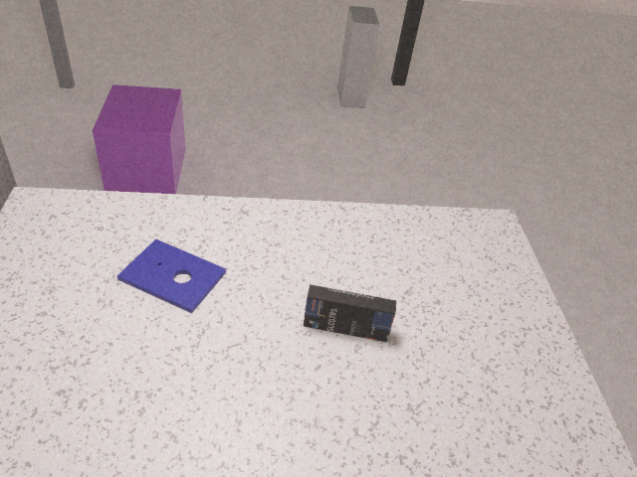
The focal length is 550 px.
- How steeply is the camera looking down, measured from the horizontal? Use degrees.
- 43°
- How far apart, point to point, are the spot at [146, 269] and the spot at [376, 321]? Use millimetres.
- 440 millimetres
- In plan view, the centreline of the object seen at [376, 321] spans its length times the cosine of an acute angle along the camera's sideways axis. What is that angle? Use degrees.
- 9°
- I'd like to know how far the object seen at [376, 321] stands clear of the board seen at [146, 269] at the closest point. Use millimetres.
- 179 millimetres
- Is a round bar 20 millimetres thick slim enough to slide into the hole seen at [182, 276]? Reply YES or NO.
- YES
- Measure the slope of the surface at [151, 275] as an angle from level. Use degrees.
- 0°
